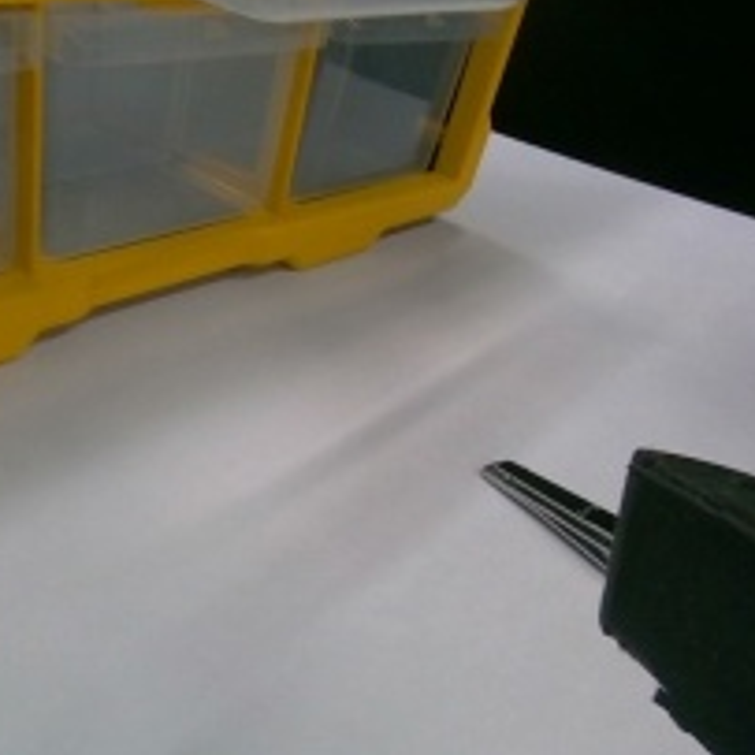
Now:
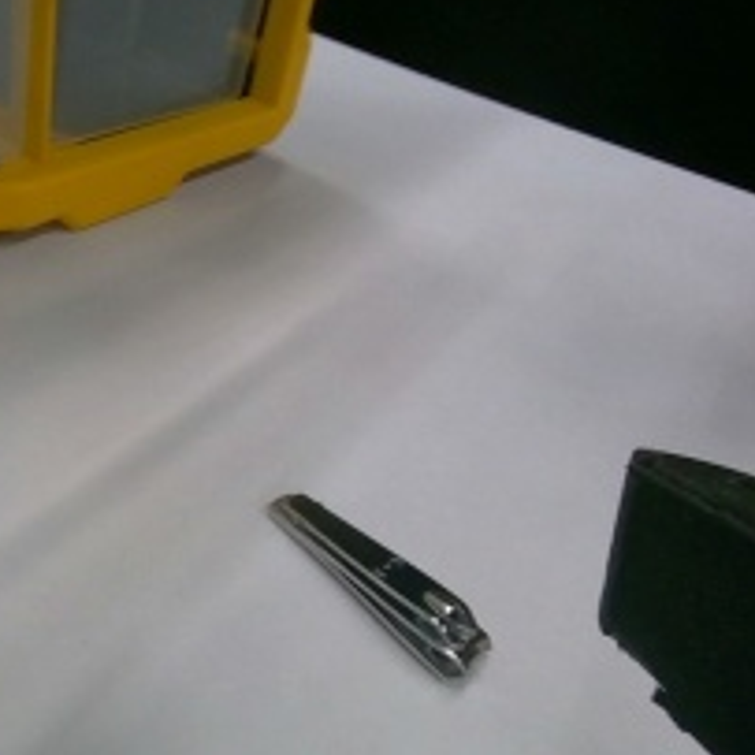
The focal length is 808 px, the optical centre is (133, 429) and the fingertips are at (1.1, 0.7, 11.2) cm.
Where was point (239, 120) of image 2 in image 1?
[427, 190]
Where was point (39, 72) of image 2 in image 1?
[284, 144]
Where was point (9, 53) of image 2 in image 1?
[264, 129]
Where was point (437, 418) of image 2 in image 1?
[614, 421]
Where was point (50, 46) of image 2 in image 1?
[295, 124]
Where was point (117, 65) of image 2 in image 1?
[325, 145]
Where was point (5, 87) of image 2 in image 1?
[253, 156]
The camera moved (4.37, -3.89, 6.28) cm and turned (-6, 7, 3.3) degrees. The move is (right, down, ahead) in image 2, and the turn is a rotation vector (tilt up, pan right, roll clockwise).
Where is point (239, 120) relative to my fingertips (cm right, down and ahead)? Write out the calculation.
In image 1: (427, 190)
Lens distortion: small
With the camera's turn undone = (427, 190) rotated by (6, -7, -3.3) degrees = (312, 91)
Parallax in x = 312 − 239 = 73 px
Pixels from centre = 312 − 133 = 179 px
Depth = (focal length × move right − pixels from centre × move ahead) ÷ parallax = (808 × 4.37 − 179 × 6.28) ÷ 73 = (3530.96 − 1124.12) ÷ 73 = 2406.84 ÷ 73 = 33.0 cm
Right of the camera = (x − centre x) × depth ÷ focal length = (239 − 133) × 33.0 ÷ 808 = 4.3 cm
Down from the camera = (y − centre y) × depth ÷ focal length = (120 − 429) × 33.0 ÷ 808 = -12.6 cm
Offset = (right, down, depth) − fingertips = (4.3, -12.6, 33.0) − (1.1, 0.7, 11.2) = (3.2, -13.3, 21.8) cm
If I closed now, would that point be between the fingertips? no
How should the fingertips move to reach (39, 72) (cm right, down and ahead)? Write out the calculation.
In image 1: (284, 144)
Lens distortion: small
With the camera's turn undone = (284, 144) rotated by (6, -7, -3.3) degrees = (168, 44)
Parallax in x = 168 − 39 = 129 px
Pixels from centre = 168 − 133 = 35 px
Depth = (focal length × move right − pixels from centre × move ahead) ÷ parallax = (808 × 4.37 − 35 × 6.28) ÷ 129 = (3530.96 − 219.8) ÷ 129 = 3311.16 ÷ 129 = 25.7 cm
Right of the camera = (x − centre x) × depth ÷ focal length = (39 − 133) × 25.7 ÷ 808 = -3.0 cm
Down from the camera = (y − centre y) × depth ÷ focal length = (72 − 429) × 25.7 ÷ 808 = -11.4 cm
Offset = (right, down, depth) − fingertips = (-3.0, -11.4, 25.7) − (1.1, 0.7, 11.2) = (-4.1, -12.1, 14.5) cm
If I closed now, would that point be between the fingertips? no
